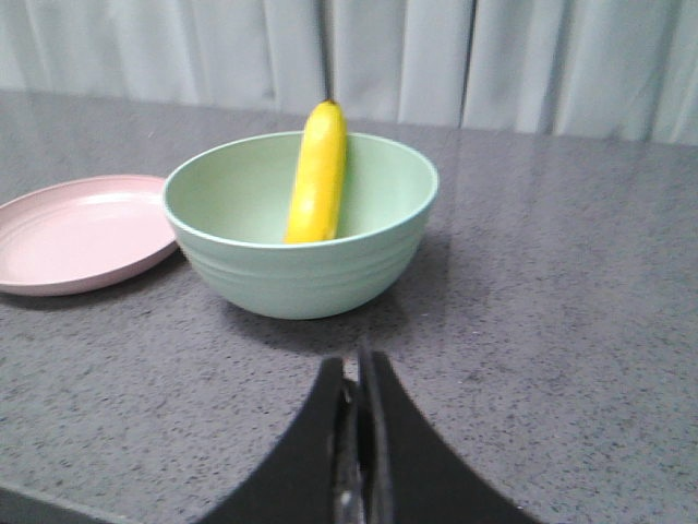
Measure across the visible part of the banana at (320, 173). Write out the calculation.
Actual span: about 3.8 cm
Edge pixels: (297, 169), (343, 177)
Apparent span = sqrt((343 - 297)^2 + (177 - 169)^2) = 47 px
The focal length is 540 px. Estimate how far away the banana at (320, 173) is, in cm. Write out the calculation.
Distance from the camera = focal length * actual span / apparent span = 540 * 3.8 / 47 = 43.7 cm
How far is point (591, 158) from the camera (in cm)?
66.1
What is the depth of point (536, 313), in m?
0.404
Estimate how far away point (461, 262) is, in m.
0.467
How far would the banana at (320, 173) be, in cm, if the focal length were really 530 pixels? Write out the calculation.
Distance from the camera = focal length * actual span / apparent span = 530 * 3.8 / 47 = 42.9 cm
